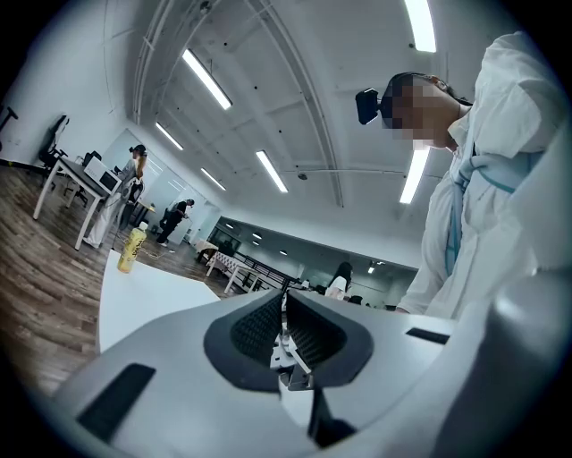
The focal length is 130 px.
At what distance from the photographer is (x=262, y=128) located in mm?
2533

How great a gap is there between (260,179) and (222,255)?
9.388 feet

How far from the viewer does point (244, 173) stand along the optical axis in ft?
15.003

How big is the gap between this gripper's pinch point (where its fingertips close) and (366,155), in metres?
2.872

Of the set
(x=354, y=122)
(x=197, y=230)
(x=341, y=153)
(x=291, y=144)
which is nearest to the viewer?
(x=354, y=122)

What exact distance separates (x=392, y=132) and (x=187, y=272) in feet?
15.493

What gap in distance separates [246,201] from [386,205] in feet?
16.409

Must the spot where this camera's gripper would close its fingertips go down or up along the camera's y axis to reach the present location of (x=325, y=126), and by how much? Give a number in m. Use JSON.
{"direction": "up", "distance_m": 1.687}

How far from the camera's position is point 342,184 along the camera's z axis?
297.1cm

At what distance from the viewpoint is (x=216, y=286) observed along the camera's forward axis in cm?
279.9

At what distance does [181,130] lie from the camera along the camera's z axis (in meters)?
3.393

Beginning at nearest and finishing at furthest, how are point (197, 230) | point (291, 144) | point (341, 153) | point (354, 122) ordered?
point (354, 122)
point (341, 153)
point (291, 144)
point (197, 230)

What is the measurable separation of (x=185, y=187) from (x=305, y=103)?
5.036m

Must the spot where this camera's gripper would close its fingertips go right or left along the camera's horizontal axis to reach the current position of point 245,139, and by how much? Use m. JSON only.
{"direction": "left", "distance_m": 1.075}

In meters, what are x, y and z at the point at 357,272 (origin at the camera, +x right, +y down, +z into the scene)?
(2.775, 1.757, 4.745)

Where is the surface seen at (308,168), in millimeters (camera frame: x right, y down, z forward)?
(590, -1482, 3236)

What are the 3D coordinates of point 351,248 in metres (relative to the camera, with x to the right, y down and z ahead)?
(1.643, 0.524, 3.138)

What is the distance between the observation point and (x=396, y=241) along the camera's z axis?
267.5 centimetres

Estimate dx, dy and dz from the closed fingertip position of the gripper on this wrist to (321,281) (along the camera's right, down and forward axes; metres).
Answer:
(1.266, 1.875, 4.420)

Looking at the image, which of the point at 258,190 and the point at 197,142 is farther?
the point at 258,190

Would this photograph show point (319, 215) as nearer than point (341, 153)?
No

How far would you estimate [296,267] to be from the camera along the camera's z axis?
4.912 metres

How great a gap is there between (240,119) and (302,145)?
1.597 metres

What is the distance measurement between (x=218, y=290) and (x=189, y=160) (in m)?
4.905

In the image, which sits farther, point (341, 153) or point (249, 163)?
point (249, 163)

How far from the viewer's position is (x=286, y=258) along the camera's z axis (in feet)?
16.870

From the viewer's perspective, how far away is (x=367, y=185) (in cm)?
271.1
